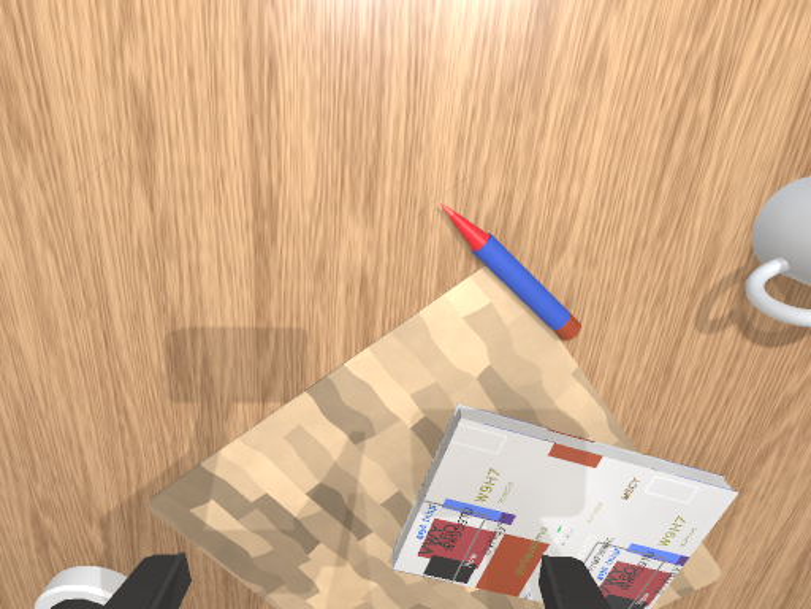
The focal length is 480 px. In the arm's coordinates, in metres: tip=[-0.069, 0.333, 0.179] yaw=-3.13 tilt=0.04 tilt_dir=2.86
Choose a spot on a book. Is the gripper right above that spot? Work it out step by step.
Book: at (553, 508)
Going straight down, the gripper lands at: (383, 252)
Offset right in the picture ≈ 0.138 m
Offset up in the picture ≈ -0.216 m
Picture right, in the arm's axes = (cos(yaw), sin(yaw)) = (cos(-3.13), sin(-3.13)) = (-1.000, -0.012)
Picture up, in the arm's axes = (-sin(yaw), cos(yaw)) = (0.012, -1.000)
Move = offset right · picture right + offset up · picture up = 0.138 · (-1.000, -0.012) + (-0.216) · (0.012, -1.000) = (-0.141, 0.214) m
New position = tip + move = (-0.069, 0.333) + (-0.141, 0.214) = (-0.210, 0.547) m
Distance to move = √((-0.141)² + 0.214²) = 0.256 m
Lined up (within 0.02 m)? 0.256 ≥ 0.02, so no
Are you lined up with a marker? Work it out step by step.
Marker: at (517, 278)
Going straight down, the gripper lands at: (383, 252)
Offset right in the picture ≈ 0.090 m
Offset up in the picture ≈ -0.013 m
Picture right, in the arm's axes = (cos(yaw), sin(yaw)) = (cos(-3.13), sin(-3.13)) = (-1.000, -0.012)
Picture up, in the arm's axes = (-sin(yaw), cos(yaw)) = (0.012, -1.000)
Move = offset right · picture right + offset up · picture up = 0.090 · (-1.000, -0.012) + (-0.013) · (0.012, -1.000) = (-0.090, 0.012) m
New position = tip + move = (-0.069, 0.333) + (-0.090, 0.012) = (-0.159, 0.345) m
Distance to move = √((-0.090)² + 0.012²) = 0.091 m
Lined up (within 0.02 m)? 0.091 ≥ 0.02, so no
